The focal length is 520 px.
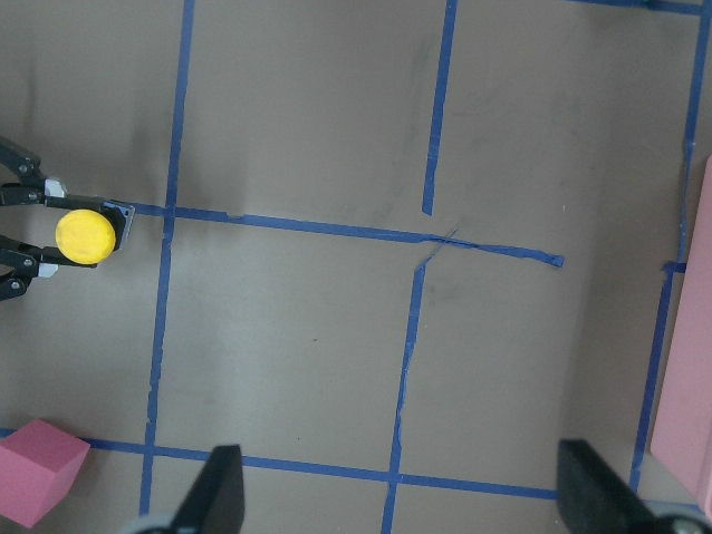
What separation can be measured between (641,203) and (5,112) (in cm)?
60.9

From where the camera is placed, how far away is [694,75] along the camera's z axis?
47.9cm

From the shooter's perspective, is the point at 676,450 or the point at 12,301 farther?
the point at 12,301

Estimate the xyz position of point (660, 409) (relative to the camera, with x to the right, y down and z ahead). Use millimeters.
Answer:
(295, 139, 500)

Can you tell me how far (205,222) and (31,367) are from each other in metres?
0.226

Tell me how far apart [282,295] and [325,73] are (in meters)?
0.214

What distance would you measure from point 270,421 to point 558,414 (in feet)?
0.925

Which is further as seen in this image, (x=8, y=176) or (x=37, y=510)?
(x=8, y=176)

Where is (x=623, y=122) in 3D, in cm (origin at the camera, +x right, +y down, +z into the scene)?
(25.0, -13.6, 48.3)

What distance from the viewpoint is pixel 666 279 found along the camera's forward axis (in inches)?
19.46

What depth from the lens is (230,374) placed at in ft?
1.660

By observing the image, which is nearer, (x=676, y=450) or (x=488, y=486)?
(x=676, y=450)

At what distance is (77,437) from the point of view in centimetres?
51.3

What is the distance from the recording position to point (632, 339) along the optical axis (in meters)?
0.499

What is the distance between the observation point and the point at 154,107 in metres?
0.487

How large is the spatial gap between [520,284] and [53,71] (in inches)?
19.14

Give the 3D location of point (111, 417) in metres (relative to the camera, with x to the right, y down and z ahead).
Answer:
(-0.242, 0.149, 0.511)

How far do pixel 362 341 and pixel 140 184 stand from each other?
26.0 cm

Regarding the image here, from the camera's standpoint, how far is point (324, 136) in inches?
19.19

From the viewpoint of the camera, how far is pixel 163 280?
500 millimetres

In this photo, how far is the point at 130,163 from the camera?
492 millimetres
